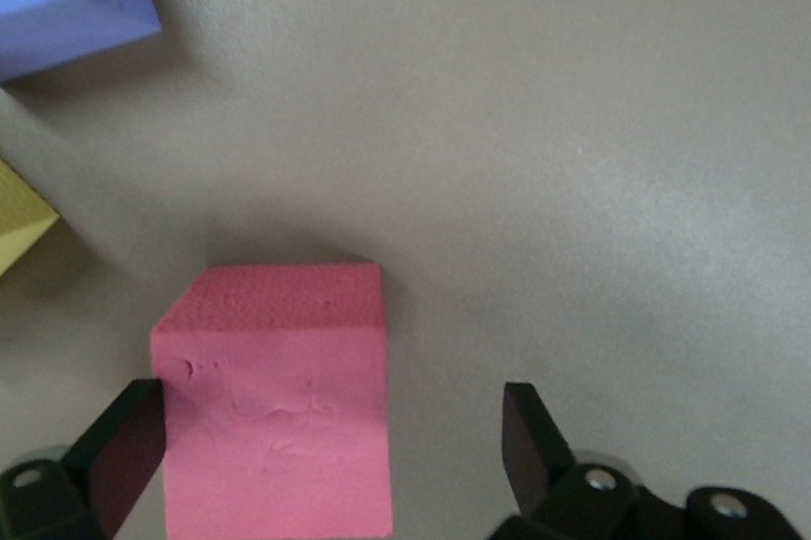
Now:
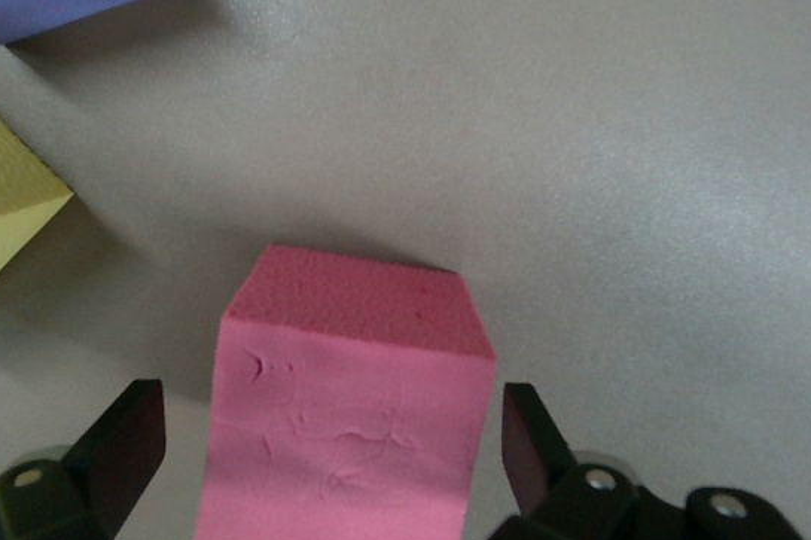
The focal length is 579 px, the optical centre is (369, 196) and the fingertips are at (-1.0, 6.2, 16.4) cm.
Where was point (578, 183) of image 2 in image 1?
[506, 204]
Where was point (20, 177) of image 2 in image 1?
[11, 202]
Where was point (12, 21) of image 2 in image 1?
[6, 66]
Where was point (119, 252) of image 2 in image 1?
[100, 267]
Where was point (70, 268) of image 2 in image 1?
[55, 282]
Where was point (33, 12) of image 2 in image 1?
[25, 59]
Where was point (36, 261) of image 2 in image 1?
[24, 276]
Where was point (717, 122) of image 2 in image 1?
[624, 151]
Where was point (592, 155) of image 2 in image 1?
[517, 179]
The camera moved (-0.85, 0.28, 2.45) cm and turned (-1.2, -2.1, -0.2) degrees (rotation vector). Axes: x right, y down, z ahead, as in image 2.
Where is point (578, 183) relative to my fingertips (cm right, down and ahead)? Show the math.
Same point in image 1: (506, 204)
Lens distortion: small
With the camera's turn undone = (506, 204) rotated by (1.2, 2.1, 0.2) degrees = (529, 192)
Disparity in x = 529 - 578 = -49 px
Pixels from centre = 529 - 369 = 160 px
Depth = (focal length * move right - pixels from centre * move ahead) / disparity = (579 * (-0.85) - 160 * 2.45) / (-49) = (-492.15 - 392) / (-49) = -884.15 / (-49) = 18.0 cm
Right of the camera = (x - centre x) * depth / focal length = (578 - 369) * 18.0 / 579 = 6.5 cm
Down from the camera = (y - centre y) * depth / focal length = (183 - 196) * 18.0 / 579 = -0.4 cm
From the fingertips = (right, down, depth) - fingertips = (6.5, -0.4, 18.0) - (-1.0, 6.2, 16.4) = (7.5, -6.6, 1.6) cm
If I closed now, would that point be between the fingertips? no
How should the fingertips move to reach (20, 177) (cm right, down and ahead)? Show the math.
Same point in image 1: (11, 202)
Lens distortion: small
With the camera's turn undone = (11, 202) rotated by (1.2, 2.1, 0.2) degrees = (40, 189)
Disparity in x = 40 - 20 = 20 px
Pixels from centre = 40 - 369 = -329 px
Depth = (focal length * move right - pixels from centre * move ahead) / disparity = (579 * (-0.85) - (-329) * 2.45) / 20 = (-492.15 - (-806.05)) / 20 = 313.9 / 20 = 15.7 cm
Right of the camera = (x - centre x) * depth / focal length = (20 - 369) * 15.7 / 579 = -9.5 cm
Down from the camera = (y - centre y) * depth / focal length = (177 - 196) * 15.7 / 579 = -0.5 cm
From the fingertips = (right, down, depth) - fingertips = (-9.5, -0.5, 15.7) - (-1.0, 6.2, 16.4) = (-8.5, -6.7, -0.7) cm
If I closed now, would that point be between the fingertips? no
